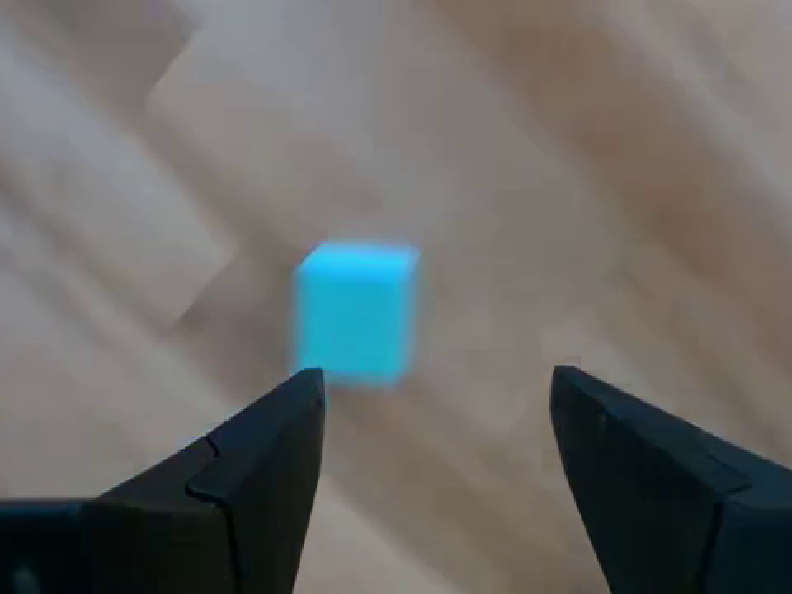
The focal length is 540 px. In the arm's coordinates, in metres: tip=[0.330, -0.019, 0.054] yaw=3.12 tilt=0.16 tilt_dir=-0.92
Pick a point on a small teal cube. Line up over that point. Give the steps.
Small teal cube: pixel (355, 311)
Spot straight below the gripper: (448, 309)
Gap right in the picture ≈ -0.025 m
Gap up in the picture ≈ 0.006 m
Picture right, in the arm's axes = (cos(yaw), sin(yaw)) = (cos(3.12), sin(3.12)) = (-1.000, 0.022)
Picture up, in the arm's axes = (-sin(yaw), cos(yaw)) = (-0.022, -1.000)
Move = gap right · picture right + gap up · picture up = -0.025 · (-1.000, 0.022) + 0.006 · (-0.022, -1.000) = (0.025, -0.007) m
New position = tip + move = (0.330, -0.019) + (0.025, -0.007) = (0.355, -0.026) m
Distance to move = √(0.025² + (-0.007)²) = 0.026 m
Lined up already (within 0.02 m)? 0.026 ≥ 0.02, so no
